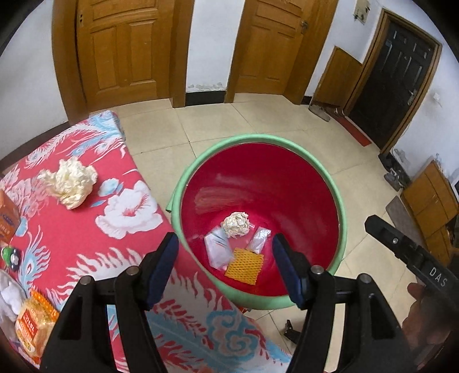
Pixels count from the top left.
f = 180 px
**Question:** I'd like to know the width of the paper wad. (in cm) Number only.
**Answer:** 6.5

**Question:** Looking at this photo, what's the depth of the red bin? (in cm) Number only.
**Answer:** 26.9

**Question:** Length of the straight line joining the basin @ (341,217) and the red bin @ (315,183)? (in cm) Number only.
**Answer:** 7.6

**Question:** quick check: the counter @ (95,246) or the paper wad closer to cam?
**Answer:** counter

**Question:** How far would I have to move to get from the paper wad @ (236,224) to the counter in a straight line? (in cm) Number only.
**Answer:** 32.8

